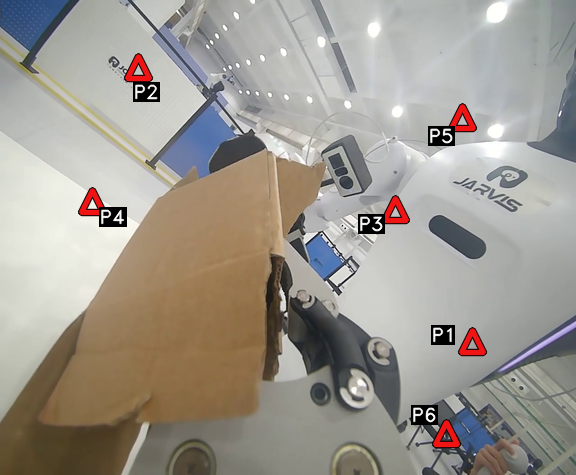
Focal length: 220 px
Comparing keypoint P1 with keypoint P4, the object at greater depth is keypoint P4.
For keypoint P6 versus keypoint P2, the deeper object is keypoint P6.
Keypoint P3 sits 32.9 cm from the camera.
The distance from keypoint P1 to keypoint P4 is 71.1 cm.
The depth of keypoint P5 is 387.2 cm.
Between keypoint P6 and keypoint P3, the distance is 448.8 cm.
